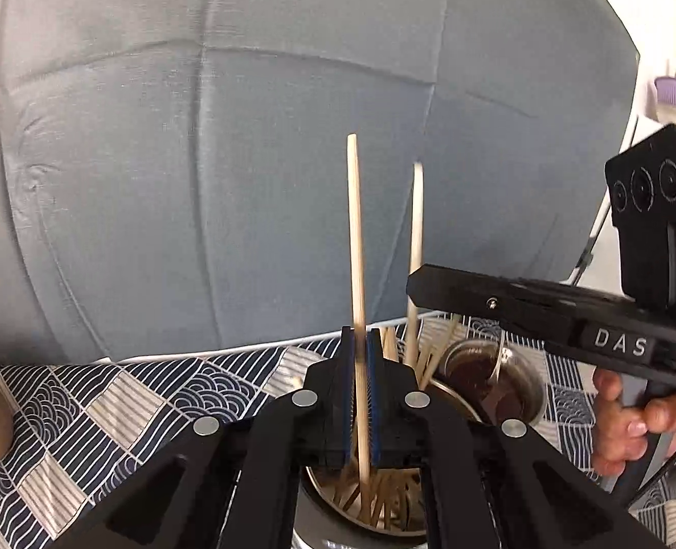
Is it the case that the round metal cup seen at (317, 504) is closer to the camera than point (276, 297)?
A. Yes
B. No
A
